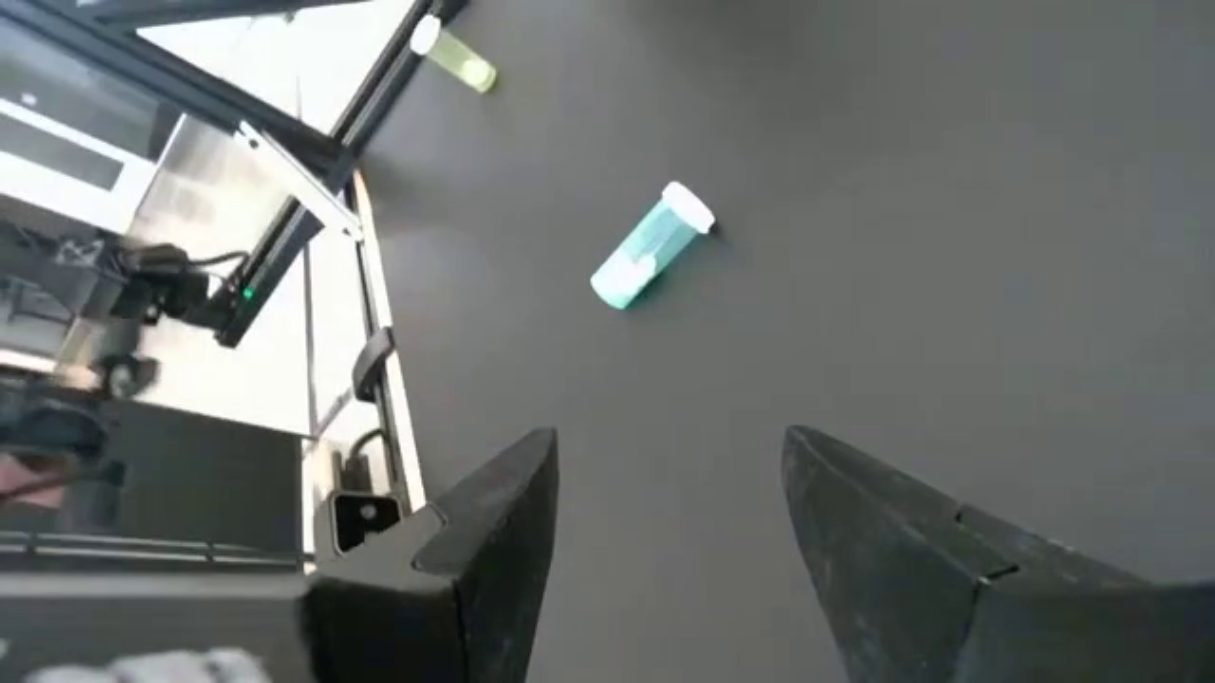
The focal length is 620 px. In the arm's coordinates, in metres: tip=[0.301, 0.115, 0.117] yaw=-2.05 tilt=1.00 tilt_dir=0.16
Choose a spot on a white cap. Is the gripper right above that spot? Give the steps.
White cap: pixel (686, 202)
Where the gripper would land: (916, 512)
Error right in the picture ≈ -0.071 m
Error up in the picture ≈ 0.142 m
Picture right, in the arm's axes = (cos(yaw), sin(yaw)) = (cos(-2.05), sin(-2.05)) = (-0.461, -0.887)
Picture up, in the arm's axes = (-sin(yaw), cos(yaw)) = (0.887, -0.461)
Move = error right × picture right + error up × picture up = -0.071 × (-0.461, -0.887) + 0.142 × (0.887, -0.461) = (0.159, -0.002) m
Goal = tip + move = (0.301, 0.115) + (0.159, -0.002) = (0.460, 0.113) m
Length of the move = √(0.159² + (-0.002)²) = 0.159 m
Lined up (within 0.02 m)? 0.159 ≥ 0.02, so no
